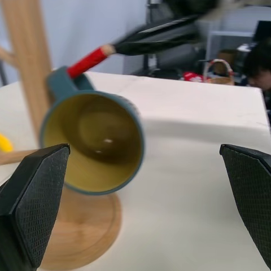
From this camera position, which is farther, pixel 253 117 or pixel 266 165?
pixel 253 117

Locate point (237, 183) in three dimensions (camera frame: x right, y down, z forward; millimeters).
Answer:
(41, 19, 91)

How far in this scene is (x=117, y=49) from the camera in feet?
0.600

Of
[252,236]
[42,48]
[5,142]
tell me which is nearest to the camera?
[252,236]

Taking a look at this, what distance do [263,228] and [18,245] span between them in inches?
2.96

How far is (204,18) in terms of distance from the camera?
20.9cm

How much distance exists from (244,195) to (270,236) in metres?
0.018

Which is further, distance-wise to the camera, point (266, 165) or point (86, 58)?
point (86, 58)

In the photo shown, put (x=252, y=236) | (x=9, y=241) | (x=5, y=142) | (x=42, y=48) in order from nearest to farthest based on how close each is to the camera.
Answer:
(x=9, y=241), (x=252, y=236), (x=42, y=48), (x=5, y=142)

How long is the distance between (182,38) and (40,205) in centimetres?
17.7

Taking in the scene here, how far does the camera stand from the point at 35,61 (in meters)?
0.180

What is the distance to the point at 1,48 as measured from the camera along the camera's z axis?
183mm

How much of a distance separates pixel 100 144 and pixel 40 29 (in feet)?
0.377

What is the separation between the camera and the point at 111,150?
228 mm

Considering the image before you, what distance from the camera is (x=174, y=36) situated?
0.190m

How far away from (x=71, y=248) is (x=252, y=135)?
15.12 inches

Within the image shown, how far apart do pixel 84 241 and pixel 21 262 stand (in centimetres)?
19.2

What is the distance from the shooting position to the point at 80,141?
0.715 feet

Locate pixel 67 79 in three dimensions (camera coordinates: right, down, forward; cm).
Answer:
(-5.8, -4.8, 18.7)

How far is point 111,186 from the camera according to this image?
0.615 ft

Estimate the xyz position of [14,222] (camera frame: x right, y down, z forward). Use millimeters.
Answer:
(-31, 23, 56)

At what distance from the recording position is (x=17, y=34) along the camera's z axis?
169 mm
